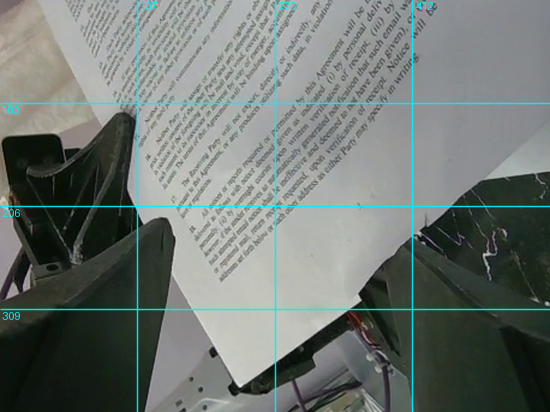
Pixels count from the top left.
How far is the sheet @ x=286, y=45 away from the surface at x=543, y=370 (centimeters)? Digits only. 13.8
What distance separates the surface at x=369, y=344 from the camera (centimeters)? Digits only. 56.1
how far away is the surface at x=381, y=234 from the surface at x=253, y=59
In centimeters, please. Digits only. 8.2
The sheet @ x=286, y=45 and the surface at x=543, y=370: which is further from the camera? sheet @ x=286, y=45
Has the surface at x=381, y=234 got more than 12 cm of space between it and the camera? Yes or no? Yes
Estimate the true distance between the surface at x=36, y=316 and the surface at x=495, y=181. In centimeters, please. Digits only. 17.0
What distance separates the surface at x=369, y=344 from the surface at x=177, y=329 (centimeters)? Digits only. 38.8
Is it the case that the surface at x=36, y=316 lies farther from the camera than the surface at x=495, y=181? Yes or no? No
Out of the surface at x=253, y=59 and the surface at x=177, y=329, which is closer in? surface at x=253, y=59
